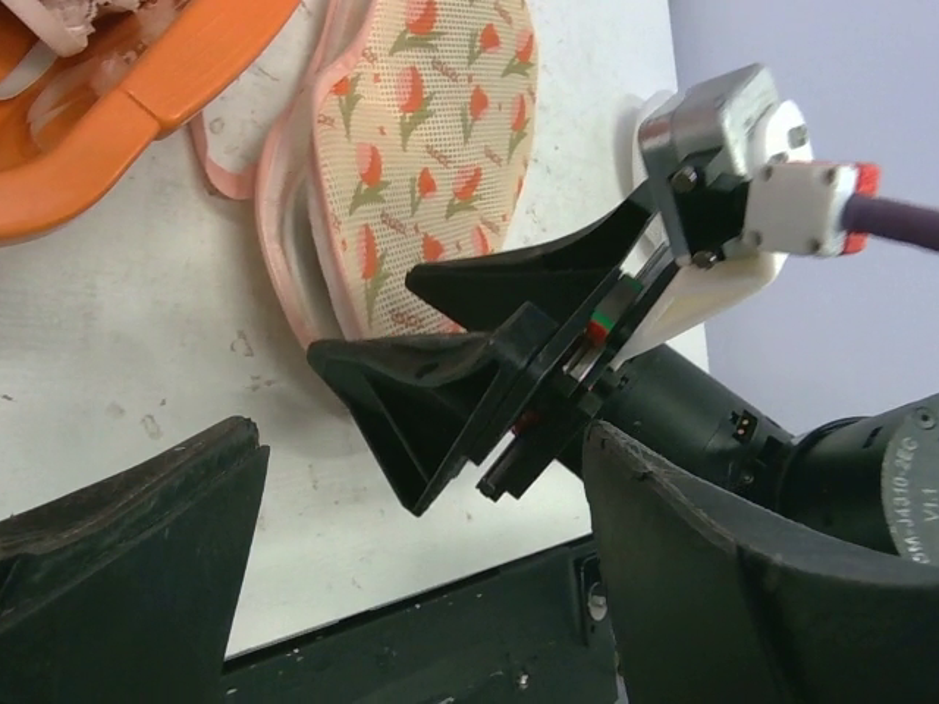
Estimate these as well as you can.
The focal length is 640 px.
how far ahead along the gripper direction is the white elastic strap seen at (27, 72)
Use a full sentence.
The axial distance from the jaws to the white elastic strap seen at (27, 72) is 15.8 centimetres.
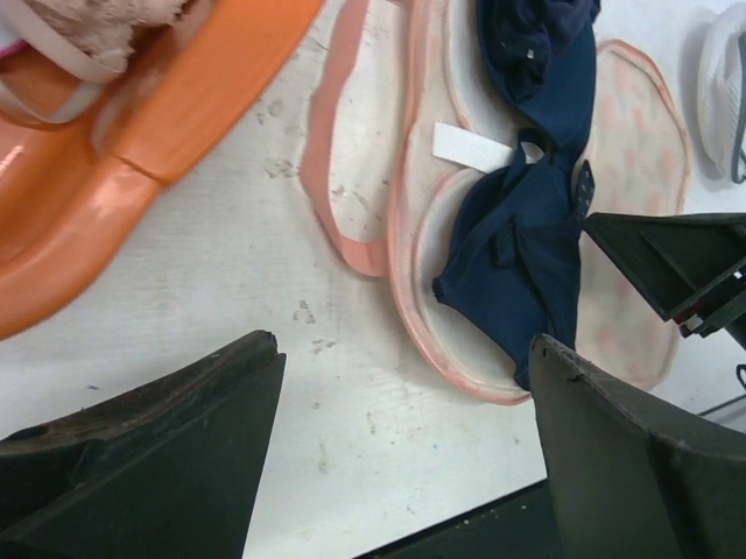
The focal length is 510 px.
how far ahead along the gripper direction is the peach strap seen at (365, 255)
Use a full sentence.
The axial distance from the jaws to the peach strap seen at (365, 255) is 12.0 centimetres.
